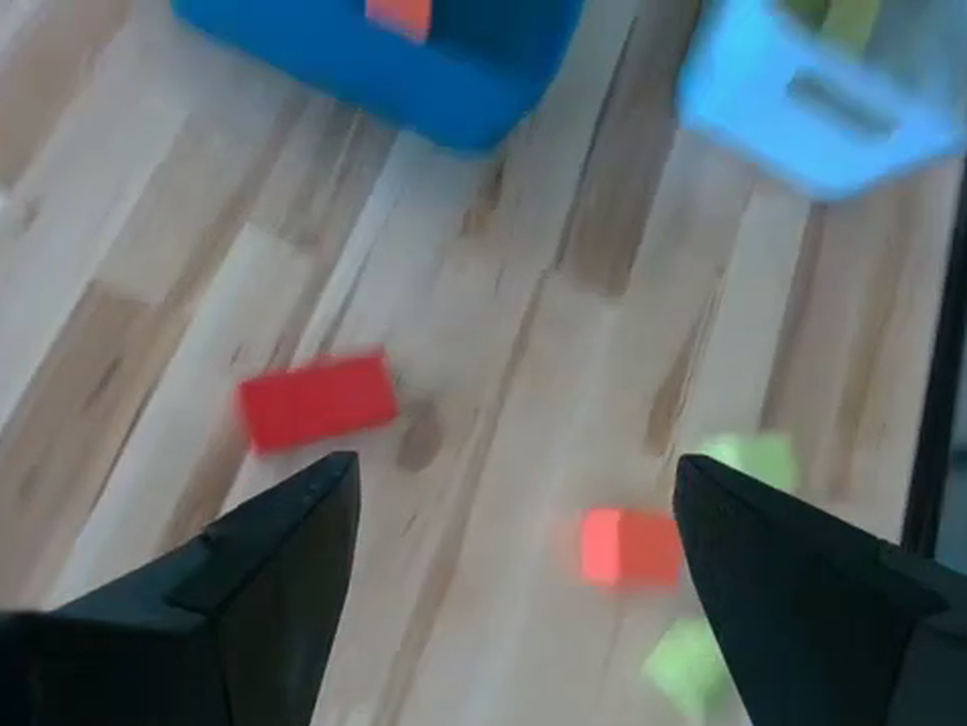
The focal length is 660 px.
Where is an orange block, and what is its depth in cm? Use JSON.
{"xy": [630, 537], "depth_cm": 26.9}
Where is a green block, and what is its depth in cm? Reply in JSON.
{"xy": [760, 456], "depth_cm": 29.4}
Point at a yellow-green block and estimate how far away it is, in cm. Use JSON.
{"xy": [683, 668], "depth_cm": 28.4}
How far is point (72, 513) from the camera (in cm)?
24.9
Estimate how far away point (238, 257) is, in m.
0.285
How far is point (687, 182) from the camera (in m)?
0.350
